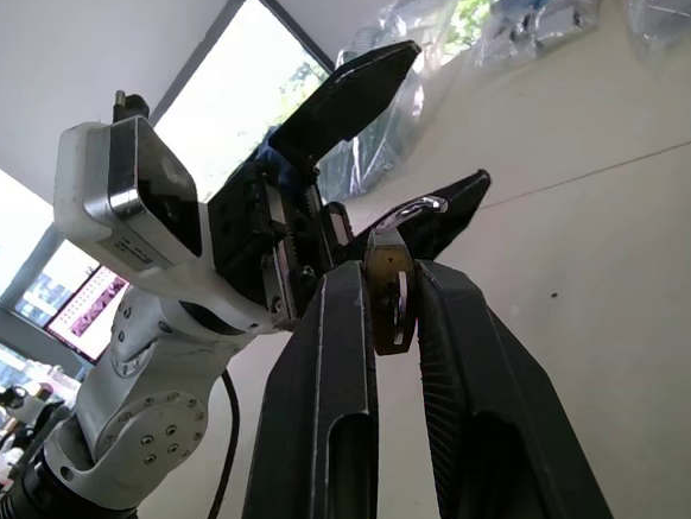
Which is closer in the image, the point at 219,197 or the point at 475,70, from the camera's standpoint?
the point at 219,197

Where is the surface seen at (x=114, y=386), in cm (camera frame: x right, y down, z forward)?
(-10.4, 5.7, 21.3)

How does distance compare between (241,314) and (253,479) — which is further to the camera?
(241,314)

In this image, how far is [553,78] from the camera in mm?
399

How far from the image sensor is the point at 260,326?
190 mm

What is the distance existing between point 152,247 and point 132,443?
0.371 feet

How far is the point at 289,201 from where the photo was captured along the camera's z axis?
0.609 feet

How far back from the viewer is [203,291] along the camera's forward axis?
0.167 metres

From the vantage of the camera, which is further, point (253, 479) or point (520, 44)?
point (520, 44)

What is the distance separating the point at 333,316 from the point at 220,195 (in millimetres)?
124

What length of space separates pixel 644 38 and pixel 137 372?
1.228 feet

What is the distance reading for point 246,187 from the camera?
174 mm

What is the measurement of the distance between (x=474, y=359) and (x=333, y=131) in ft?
0.464

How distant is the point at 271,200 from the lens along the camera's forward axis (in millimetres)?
174

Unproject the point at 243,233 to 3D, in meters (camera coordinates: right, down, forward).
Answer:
(-0.036, -0.009, 0.165)

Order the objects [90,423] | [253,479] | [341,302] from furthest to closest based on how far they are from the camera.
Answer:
[90,423]
[341,302]
[253,479]

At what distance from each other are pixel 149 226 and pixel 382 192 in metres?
0.414

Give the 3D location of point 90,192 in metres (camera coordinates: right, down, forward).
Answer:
(-0.072, -0.019, 0.132)

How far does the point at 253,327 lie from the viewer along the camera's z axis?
0.191 m

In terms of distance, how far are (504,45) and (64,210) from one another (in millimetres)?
458

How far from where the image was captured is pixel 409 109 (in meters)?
0.570

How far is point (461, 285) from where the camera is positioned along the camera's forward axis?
81mm

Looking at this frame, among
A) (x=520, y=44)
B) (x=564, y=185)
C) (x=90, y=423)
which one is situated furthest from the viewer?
(x=520, y=44)
